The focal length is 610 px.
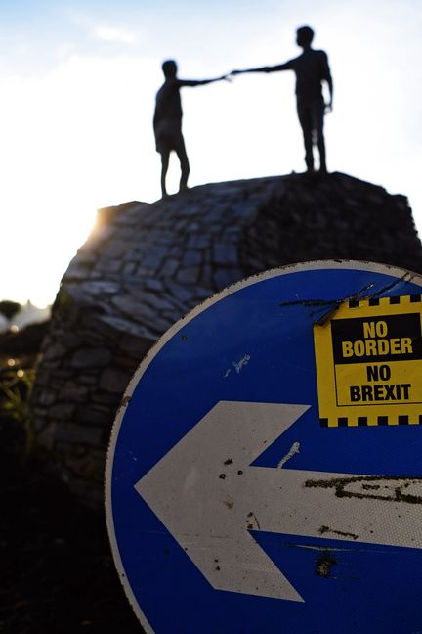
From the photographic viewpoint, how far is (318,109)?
6.98m

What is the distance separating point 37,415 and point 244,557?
3444 mm

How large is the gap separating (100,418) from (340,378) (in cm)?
302

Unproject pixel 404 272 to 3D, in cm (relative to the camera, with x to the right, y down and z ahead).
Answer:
(33, -8, 103)

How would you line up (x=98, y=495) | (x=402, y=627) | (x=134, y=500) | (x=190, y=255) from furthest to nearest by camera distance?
(x=190, y=255)
(x=98, y=495)
(x=134, y=500)
(x=402, y=627)

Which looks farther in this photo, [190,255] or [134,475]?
[190,255]

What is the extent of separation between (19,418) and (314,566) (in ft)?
12.4

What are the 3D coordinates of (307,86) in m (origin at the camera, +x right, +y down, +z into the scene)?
(1.09, -2.61, 6.92)

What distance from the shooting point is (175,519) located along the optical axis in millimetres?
1164

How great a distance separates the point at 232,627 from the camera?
3.61 ft

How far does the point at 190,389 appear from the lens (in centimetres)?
117

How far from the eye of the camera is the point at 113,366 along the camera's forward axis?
3.97 metres

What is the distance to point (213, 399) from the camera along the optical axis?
1.15m

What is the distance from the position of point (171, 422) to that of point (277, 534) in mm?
285

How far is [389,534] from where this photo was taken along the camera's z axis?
1022mm

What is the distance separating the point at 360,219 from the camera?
283 inches

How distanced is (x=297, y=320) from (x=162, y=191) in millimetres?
6740

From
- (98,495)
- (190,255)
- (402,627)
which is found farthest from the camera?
(190,255)

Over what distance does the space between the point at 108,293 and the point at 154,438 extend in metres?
3.66

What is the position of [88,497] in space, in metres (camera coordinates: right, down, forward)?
(-0.75, 1.11, 3.75)

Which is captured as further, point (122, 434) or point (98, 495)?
point (98, 495)

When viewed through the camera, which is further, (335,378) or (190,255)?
(190,255)

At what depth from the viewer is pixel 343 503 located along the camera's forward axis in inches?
41.4
